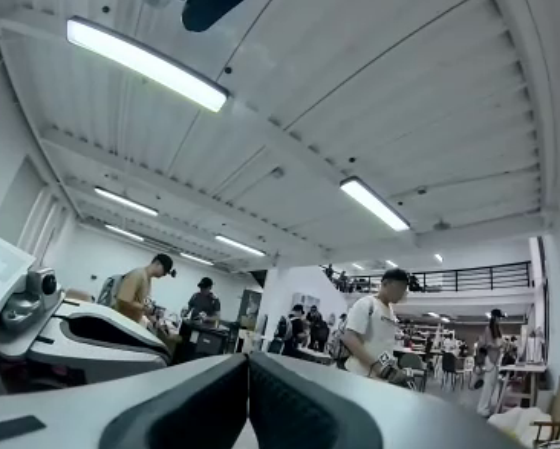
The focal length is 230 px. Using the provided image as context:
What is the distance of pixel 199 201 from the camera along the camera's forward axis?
3.610 metres

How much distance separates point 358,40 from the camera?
1262 millimetres

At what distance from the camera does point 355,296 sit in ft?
17.333

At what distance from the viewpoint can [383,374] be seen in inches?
46.52

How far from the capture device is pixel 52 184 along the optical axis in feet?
11.439

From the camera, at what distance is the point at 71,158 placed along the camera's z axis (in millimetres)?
3059

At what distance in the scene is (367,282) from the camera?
5.327m

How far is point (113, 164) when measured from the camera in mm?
2893

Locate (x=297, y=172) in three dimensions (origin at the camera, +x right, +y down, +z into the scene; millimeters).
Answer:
(214, -620, 2745)

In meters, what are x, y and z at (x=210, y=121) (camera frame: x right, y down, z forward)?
(-0.679, -1.045, 2.165)

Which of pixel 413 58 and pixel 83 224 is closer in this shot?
pixel 413 58

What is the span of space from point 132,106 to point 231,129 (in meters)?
1.115

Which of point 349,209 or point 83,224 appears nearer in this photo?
point 349,209

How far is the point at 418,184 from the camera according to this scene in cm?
250.1

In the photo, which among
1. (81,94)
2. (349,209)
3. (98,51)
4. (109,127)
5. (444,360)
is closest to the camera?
(98,51)

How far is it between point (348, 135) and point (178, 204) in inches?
131.63

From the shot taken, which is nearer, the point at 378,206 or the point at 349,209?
the point at 378,206

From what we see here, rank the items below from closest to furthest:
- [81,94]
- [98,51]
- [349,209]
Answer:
[98,51]
[81,94]
[349,209]

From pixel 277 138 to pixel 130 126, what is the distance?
5.851 ft

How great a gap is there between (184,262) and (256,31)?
15.264 ft

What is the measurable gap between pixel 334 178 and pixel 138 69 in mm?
2059

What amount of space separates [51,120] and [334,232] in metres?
4.874

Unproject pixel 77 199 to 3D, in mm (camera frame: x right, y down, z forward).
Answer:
(-4679, -653, 4185)
